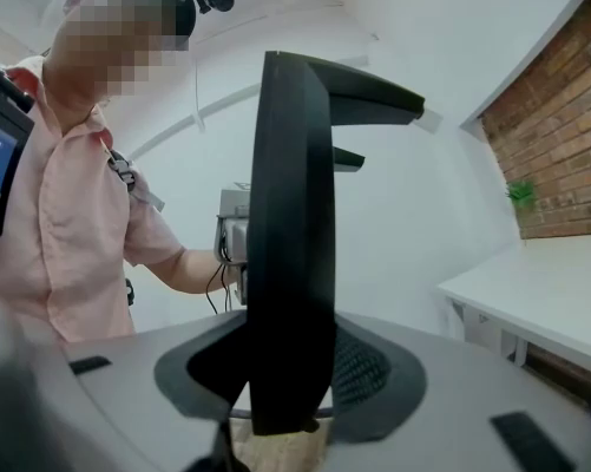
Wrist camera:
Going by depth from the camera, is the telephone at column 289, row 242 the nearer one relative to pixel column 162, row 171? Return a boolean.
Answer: True
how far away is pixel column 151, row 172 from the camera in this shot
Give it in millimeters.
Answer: 1064 mm
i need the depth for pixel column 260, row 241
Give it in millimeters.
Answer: 84 mm
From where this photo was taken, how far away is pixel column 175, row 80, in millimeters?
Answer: 1040 mm
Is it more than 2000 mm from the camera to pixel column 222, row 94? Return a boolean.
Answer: False
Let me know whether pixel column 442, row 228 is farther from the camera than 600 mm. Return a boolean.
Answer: True
